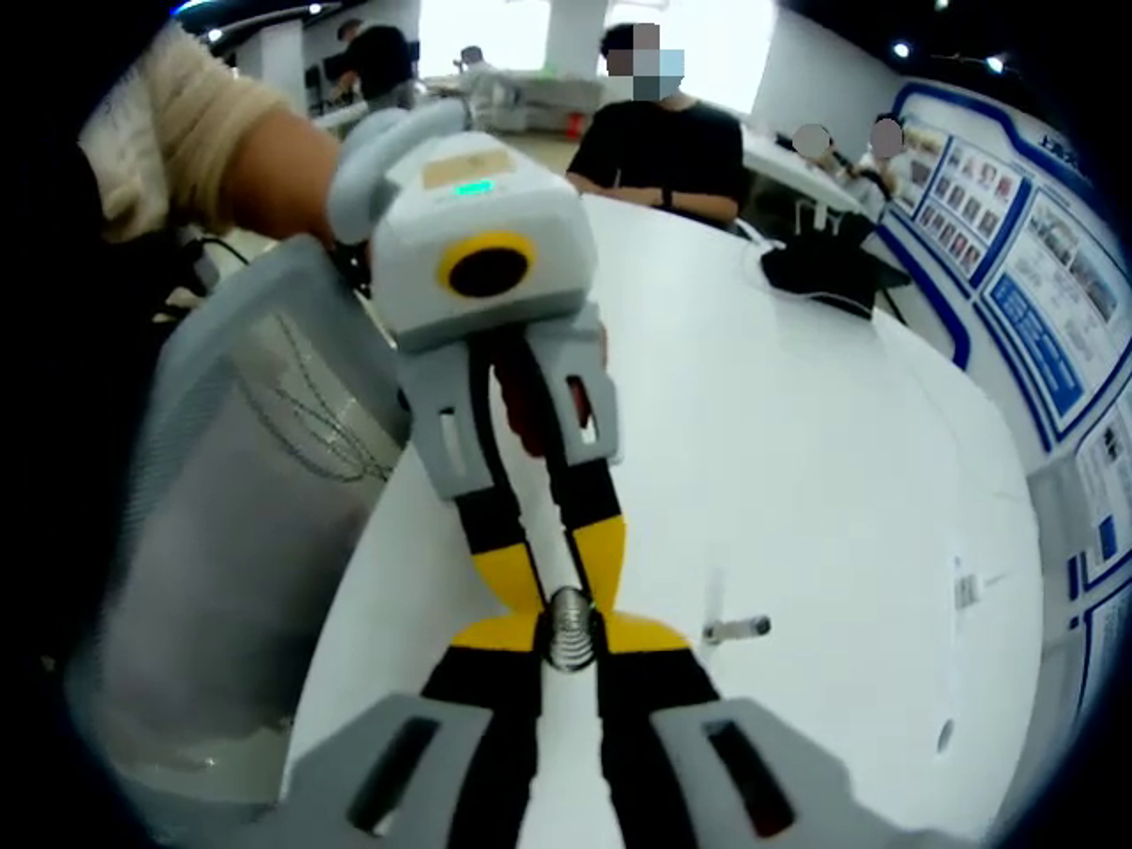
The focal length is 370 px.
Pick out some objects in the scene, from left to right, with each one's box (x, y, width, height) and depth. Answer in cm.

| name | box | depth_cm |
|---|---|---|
| small metal cylinder | [704, 616, 67, 30] | 19.2 |
| black bag | [761, 230, 115, 90] | 39.2 |

